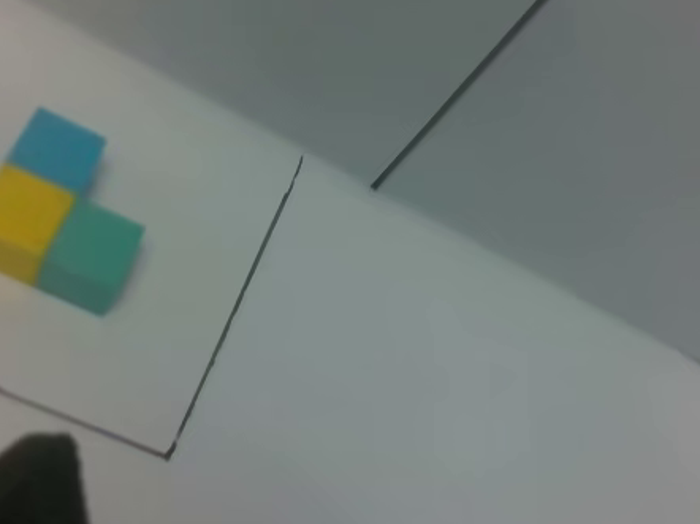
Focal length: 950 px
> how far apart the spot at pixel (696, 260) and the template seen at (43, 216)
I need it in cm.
Approx. 39.4 cm
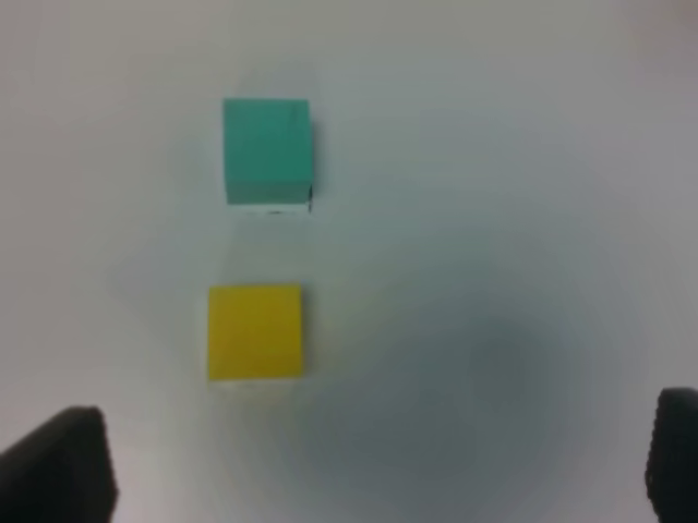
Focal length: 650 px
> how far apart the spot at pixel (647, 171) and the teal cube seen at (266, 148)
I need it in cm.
Approx. 21.8 cm
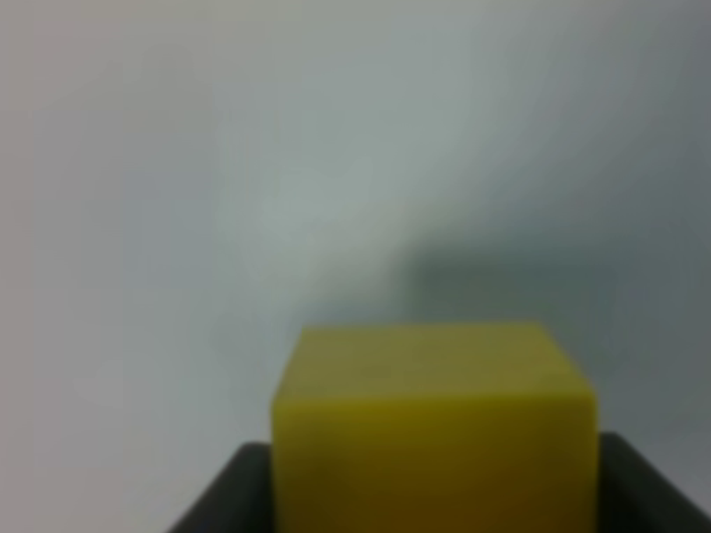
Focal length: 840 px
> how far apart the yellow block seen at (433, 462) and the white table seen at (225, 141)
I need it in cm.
Approx. 11.3 cm
